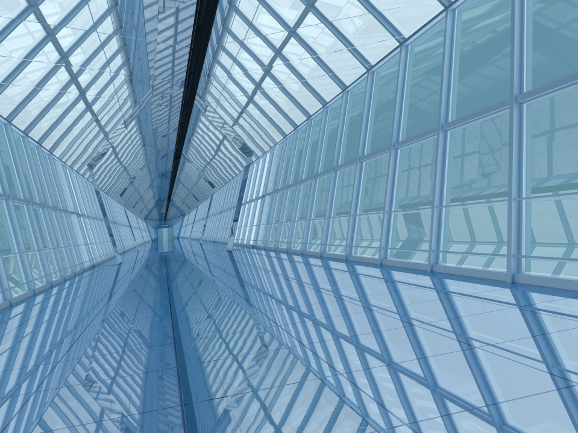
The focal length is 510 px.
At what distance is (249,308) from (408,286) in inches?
82.2

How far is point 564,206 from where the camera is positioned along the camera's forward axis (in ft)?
143

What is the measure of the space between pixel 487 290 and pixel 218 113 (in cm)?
819

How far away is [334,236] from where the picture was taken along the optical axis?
2997 cm

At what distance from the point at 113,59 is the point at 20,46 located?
4.73ft

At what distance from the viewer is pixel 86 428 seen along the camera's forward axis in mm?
3352

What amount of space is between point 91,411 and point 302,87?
32.2ft

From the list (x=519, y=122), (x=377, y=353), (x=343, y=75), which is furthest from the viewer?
(x=343, y=75)

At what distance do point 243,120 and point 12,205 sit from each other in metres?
6.13

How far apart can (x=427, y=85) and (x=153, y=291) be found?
3362cm

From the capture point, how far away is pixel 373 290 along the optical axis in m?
7.27

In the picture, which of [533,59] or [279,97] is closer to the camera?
[279,97]

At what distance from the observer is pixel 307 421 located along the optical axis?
3.05 meters

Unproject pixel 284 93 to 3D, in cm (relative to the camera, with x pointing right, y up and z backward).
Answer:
(-12, 297, -1246)

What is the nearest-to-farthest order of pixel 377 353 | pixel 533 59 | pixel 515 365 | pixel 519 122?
1. pixel 515 365
2. pixel 377 353
3. pixel 519 122
4. pixel 533 59

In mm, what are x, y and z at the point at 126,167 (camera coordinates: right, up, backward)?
(-7067, 2100, -22642)

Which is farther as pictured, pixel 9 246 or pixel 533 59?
pixel 533 59

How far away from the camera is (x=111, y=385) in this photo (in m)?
4.18

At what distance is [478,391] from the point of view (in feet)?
10.4

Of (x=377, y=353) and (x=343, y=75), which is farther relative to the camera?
(x=343, y=75)

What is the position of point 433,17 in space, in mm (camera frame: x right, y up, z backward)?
(2826, 3737, -9266)

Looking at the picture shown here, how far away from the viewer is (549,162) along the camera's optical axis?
4357 centimetres

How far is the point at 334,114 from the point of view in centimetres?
3465
